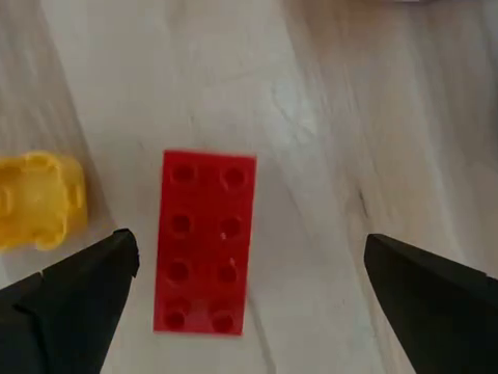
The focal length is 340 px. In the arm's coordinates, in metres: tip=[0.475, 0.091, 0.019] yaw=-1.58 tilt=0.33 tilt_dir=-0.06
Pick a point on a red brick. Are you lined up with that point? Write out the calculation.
Red brick: pixel (203, 241)
Spot straight below the gripper: (252, 244)
Offset right in the picture ≈ -0.016 m
Offset up in the picture ≈ 0.001 m
Picture right, in the arm's axes = (cos(yaw), sin(yaw)) = (cos(-1.58), sin(-1.58)) = (-0.009, -1.000)
Picture up, in the arm's axes = (-sin(yaw), cos(yaw)) = (1.000, -0.009)
Move = offset right × picture right + offset up × picture up = -0.016 × (-0.009, -1.000) + 0.001 × (1.000, -0.009) = (0.001, 0.016) m
Target = tip + move = (0.475, 0.091) + (0.001, 0.016) = (0.476, 0.107) m
Length of the move = √(0.001² + 0.016²) = 0.016 m
Lined up (within 0.02 m)? 0.016 < 0.02, so yes
